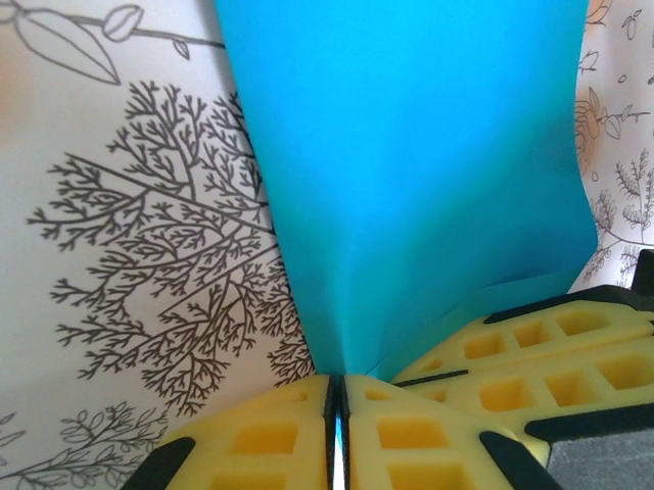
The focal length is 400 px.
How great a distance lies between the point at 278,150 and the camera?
69mm

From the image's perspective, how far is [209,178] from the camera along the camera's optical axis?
0.217 ft

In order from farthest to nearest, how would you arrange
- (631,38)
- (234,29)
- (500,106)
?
(631,38) → (500,106) → (234,29)

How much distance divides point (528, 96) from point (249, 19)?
0.07 meters

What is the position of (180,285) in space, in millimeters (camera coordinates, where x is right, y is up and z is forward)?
(-26, -7, 69)

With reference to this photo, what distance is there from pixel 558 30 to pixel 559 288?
68 millimetres

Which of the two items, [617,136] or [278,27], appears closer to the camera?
[278,27]

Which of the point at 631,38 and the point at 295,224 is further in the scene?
the point at 631,38

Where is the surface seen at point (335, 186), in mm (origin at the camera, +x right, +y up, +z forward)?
(1, 11, 76)

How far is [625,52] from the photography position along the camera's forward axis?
4.67 inches

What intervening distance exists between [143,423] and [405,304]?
0.06 metres

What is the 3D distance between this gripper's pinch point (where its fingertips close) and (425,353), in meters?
0.03

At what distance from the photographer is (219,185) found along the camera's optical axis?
2.65 inches

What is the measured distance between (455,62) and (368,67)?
0.02 meters

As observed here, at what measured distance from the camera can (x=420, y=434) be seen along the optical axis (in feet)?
0.23

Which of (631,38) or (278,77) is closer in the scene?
(278,77)

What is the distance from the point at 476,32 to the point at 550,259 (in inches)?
2.71

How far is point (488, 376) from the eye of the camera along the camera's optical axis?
0.298 ft

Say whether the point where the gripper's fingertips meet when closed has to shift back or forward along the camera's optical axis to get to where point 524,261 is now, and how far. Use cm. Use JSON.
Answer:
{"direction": "forward", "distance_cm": 2.1}

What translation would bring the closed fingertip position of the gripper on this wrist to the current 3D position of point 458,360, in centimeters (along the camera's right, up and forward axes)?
(3.0, 0.5, 0.6)

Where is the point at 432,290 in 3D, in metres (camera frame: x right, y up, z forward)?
(0.026, -0.011, 0.101)

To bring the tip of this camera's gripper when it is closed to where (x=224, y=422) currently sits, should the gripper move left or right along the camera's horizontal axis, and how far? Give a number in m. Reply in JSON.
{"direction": "left", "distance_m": 0.020}

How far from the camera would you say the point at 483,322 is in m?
0.11

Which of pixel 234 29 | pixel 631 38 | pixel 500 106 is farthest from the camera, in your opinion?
pixel 631 38

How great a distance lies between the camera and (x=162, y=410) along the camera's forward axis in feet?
0.24

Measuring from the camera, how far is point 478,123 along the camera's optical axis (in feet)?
0.30

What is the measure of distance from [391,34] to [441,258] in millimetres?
53
